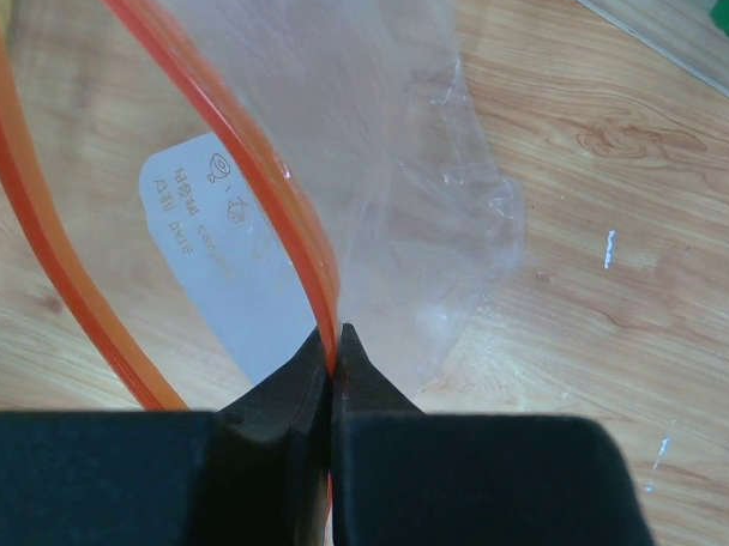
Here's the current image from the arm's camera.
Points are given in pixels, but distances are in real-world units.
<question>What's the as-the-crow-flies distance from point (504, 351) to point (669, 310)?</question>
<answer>approximately 0.114 meters</answer>
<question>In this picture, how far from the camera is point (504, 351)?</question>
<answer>approximately 0.331 meters</answer>
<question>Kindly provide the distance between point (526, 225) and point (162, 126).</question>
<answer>approximately 0.275 meters</answer>
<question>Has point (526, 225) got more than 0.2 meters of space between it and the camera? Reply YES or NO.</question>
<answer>YES</answer>
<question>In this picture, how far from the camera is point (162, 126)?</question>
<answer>approximately 0.344 meters</answer>
